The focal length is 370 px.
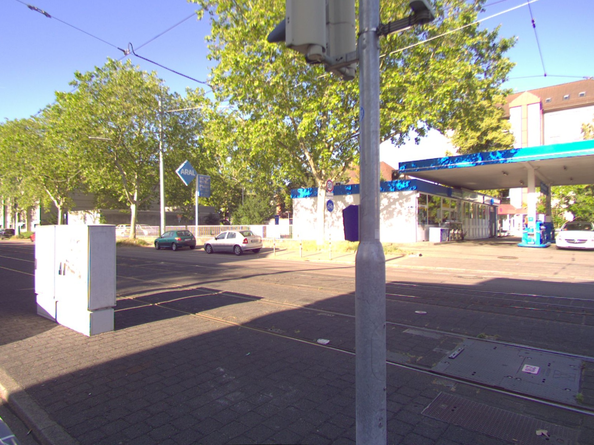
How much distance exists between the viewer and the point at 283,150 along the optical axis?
26.4 meters

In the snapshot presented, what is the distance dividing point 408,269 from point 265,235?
58.7 ft

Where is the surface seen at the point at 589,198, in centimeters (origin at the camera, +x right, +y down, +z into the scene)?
(2890, -235, 3893)

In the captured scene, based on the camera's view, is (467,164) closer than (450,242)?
Yes

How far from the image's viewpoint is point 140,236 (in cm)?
3566

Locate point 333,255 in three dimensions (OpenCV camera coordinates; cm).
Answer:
(183, 167, 1933)

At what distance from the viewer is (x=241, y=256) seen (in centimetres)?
2123

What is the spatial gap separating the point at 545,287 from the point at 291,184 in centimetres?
5871

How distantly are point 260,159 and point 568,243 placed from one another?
17.9m

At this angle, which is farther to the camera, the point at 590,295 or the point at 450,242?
the point at 450,242

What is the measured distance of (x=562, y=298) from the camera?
23.4ft

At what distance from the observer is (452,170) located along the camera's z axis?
23100mm

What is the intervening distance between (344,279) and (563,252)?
47.6 feet

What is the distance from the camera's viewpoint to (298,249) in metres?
22.0

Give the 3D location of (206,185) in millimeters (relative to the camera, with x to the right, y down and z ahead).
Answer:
(-7892, -3173, 31838)

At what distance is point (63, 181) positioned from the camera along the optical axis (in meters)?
40.3

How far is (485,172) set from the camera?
24323 millimetres

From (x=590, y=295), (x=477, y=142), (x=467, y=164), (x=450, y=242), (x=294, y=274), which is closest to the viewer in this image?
(x=590, y=295)

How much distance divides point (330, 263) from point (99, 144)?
21.8m

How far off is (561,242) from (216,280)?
1885 centimetres

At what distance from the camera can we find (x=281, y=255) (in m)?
20.3

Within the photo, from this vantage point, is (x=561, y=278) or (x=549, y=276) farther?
(x=549, y=276)

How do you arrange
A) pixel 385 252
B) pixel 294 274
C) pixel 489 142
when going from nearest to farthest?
pixel 294 274, pixel 385 252, pixel 489 142
